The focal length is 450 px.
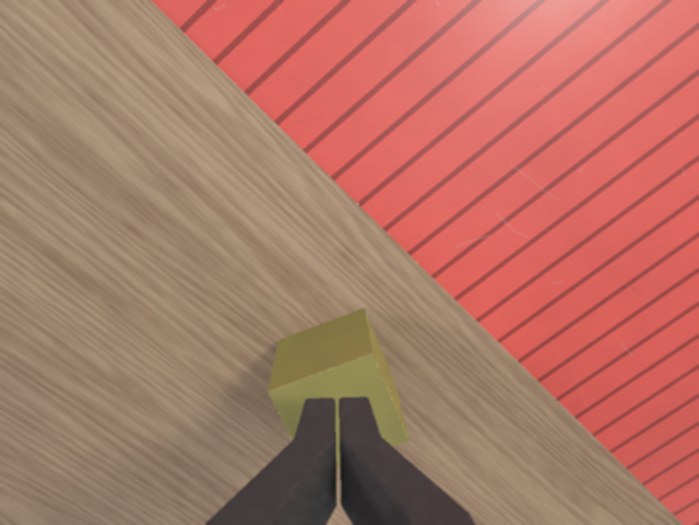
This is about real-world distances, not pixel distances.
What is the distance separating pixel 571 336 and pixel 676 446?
0.082 metres

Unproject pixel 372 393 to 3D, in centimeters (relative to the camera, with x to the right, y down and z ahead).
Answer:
(0.8, 4.3, 14.8)

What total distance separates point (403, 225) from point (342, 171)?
0.101 feet

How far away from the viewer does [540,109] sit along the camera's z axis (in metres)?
0.159

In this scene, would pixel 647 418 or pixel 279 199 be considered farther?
pixel 647 418

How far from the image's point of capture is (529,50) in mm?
153

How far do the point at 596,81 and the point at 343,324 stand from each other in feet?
0.411

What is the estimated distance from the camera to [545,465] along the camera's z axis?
20.6 cm

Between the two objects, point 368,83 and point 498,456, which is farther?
point 498,456

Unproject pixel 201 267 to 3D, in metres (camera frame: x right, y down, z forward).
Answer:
(-0.056, 0.002, 0.170)

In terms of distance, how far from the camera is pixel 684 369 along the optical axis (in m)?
0.195

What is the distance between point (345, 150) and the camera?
0.527ft

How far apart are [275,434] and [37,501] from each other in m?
0.111

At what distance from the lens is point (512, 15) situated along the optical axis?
0.150 metres

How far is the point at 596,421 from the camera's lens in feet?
0.660

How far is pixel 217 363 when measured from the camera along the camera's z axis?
0.183 metres

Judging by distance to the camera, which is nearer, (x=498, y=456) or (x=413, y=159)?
(x=413, y=159)

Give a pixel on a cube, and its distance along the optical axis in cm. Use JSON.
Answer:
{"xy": [336, 373], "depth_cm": 14.5}
